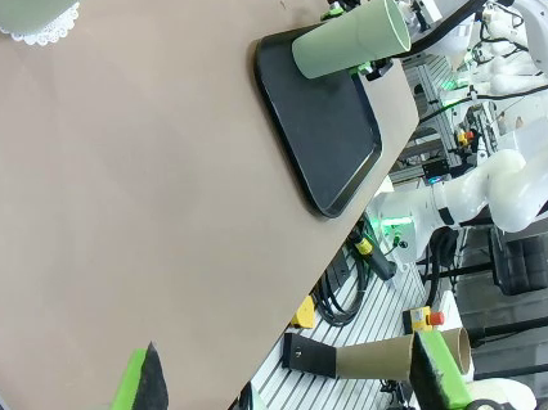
Measured along its longest side, the pale green cup near column 371, row 32 is about 0.166 m.
The width of the pale green cup near column 371, row 32 is 0.073 m.
From the pale green cup near column 371, row 32 to the black tray near column 324, row 118 it is 0.167 m.
